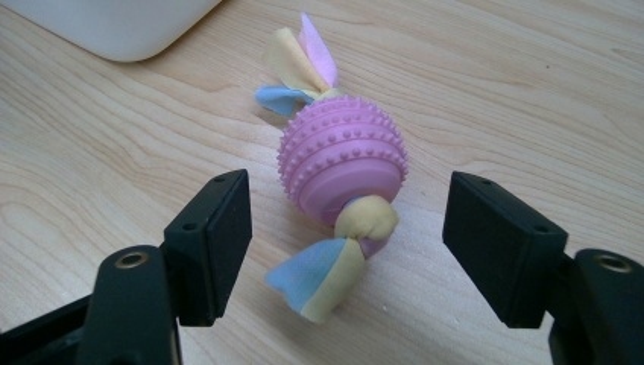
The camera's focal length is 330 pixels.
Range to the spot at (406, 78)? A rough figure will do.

21 cm

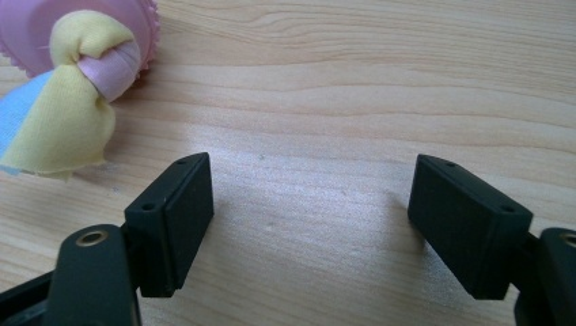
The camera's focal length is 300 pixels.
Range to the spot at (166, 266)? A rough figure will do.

6 cm

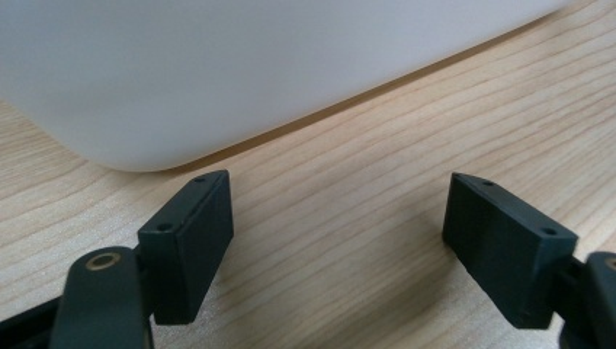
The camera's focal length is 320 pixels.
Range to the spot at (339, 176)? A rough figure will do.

12 cm

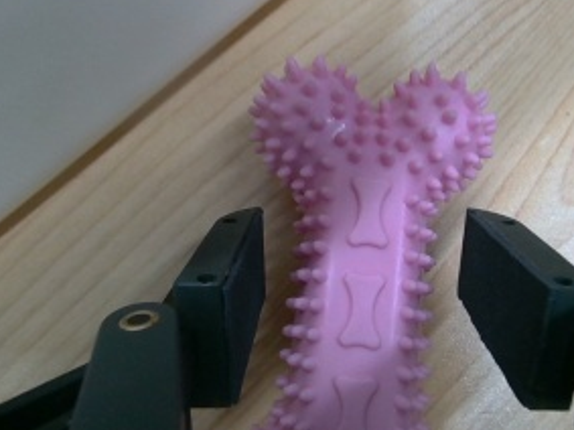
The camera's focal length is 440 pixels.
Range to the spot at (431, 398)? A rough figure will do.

11 cm

